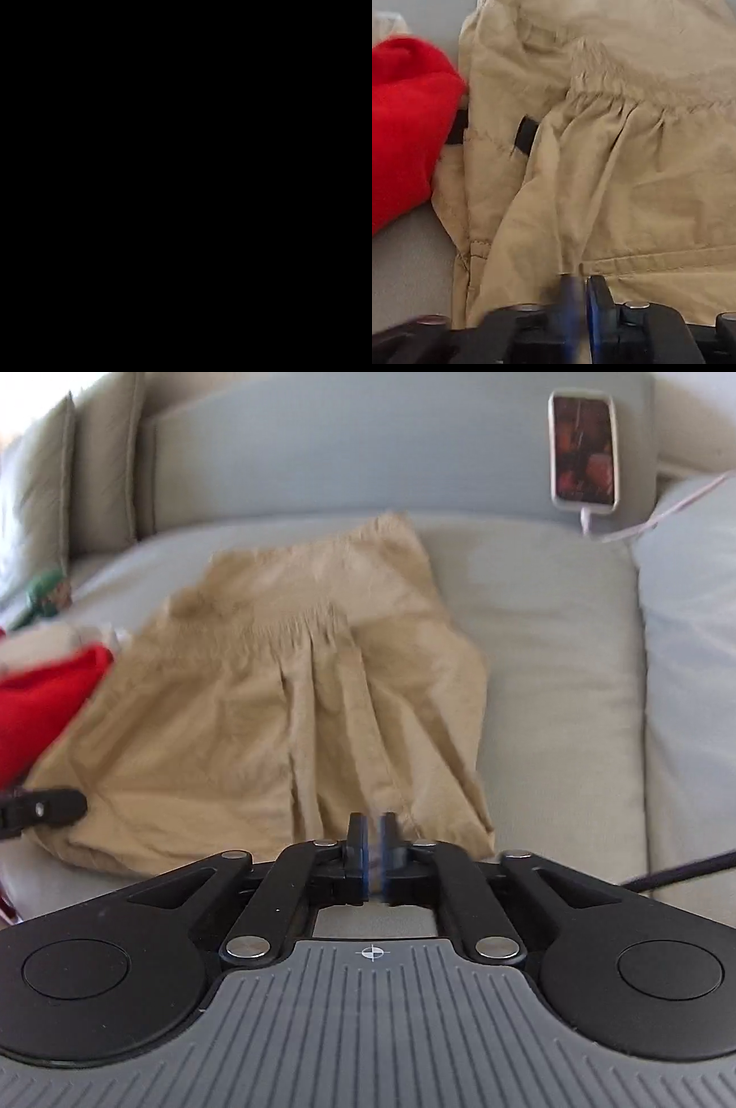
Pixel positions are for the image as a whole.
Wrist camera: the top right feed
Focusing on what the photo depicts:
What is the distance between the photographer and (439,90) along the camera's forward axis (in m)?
0.213

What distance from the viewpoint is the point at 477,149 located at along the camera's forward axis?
0.697 ft

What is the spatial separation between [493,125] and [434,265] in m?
0.076

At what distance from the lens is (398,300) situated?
0.180 metres

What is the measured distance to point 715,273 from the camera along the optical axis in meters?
0.184

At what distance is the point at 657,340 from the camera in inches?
3.30

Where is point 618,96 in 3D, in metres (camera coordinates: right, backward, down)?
(0.036, -0.248, -0.048)

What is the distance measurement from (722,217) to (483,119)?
0.418ft

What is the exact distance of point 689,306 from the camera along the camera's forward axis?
16.8 centimetres

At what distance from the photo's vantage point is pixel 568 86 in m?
0.247

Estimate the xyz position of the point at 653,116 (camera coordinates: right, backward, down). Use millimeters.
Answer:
(55, -240, -36)

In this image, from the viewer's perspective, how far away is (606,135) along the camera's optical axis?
0.756 ft

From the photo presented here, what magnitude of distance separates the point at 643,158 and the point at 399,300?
5.41 inches
